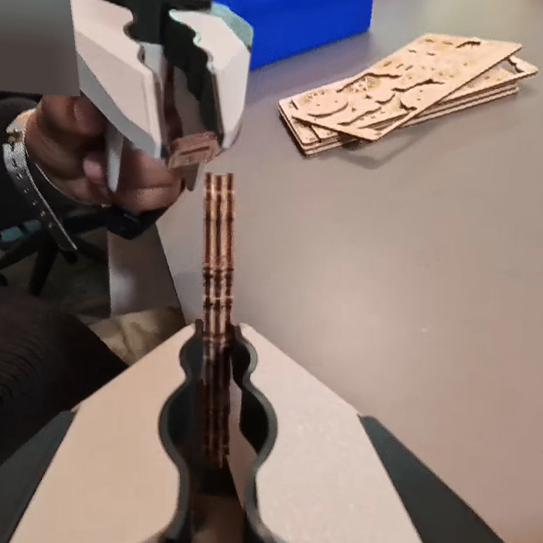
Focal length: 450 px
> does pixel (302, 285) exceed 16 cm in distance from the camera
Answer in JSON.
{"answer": true}
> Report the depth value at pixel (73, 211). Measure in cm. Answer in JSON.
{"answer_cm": 34.1}
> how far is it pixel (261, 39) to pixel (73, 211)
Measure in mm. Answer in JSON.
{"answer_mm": 307}
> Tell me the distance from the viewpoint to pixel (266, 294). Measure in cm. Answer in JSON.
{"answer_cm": 27.7}
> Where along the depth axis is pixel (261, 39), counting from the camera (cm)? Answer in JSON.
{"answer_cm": 54.0}
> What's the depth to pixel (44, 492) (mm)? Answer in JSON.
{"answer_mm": 66}
